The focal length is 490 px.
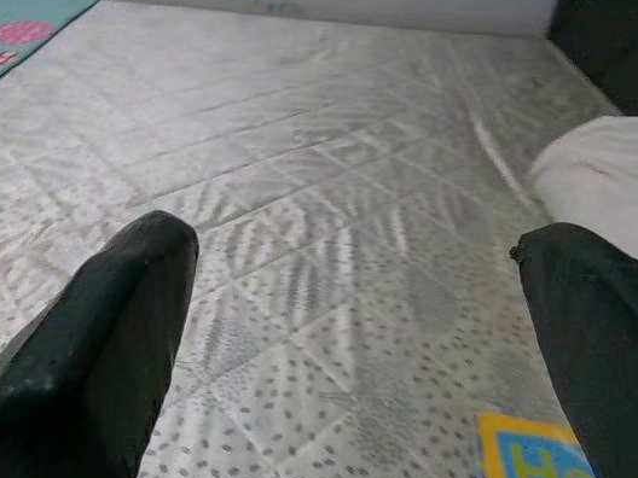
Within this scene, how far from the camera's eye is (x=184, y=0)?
925mm

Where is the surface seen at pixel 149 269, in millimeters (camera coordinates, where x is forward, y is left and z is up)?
(75, 26, -5)

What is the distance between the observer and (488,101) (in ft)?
2.321

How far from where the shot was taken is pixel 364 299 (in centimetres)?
40.4

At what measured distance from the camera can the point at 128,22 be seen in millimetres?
833

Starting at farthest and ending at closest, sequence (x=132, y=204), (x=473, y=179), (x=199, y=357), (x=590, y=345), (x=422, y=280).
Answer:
(x=473, y=179) → (x=132, y=204) → (x=422, y=280) → (x=199, y=357) → (x=590, y=345)

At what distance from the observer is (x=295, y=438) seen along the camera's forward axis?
1.026 feet

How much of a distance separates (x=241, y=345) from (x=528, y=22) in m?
0.862

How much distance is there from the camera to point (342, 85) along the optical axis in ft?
2.338

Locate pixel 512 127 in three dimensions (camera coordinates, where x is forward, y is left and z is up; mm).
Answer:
(656, -263, 151)

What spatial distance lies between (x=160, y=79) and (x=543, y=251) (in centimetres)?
68.7

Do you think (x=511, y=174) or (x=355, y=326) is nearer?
(x=355, y=326)

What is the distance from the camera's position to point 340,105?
2.178 feet

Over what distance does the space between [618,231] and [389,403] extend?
22.4cm

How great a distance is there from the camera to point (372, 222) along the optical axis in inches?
18.90

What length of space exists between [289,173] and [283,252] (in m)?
0.129

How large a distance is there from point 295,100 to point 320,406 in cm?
45.1

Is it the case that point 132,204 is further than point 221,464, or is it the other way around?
point 132,204

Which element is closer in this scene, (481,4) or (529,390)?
(529,390)

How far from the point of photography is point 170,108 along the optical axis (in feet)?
2.054

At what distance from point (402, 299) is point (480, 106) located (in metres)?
0.409

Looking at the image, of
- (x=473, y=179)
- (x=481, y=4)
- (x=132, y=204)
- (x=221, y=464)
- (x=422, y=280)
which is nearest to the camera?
(x=221, y=464)

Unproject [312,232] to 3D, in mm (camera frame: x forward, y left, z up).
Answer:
(462, 5, 6)
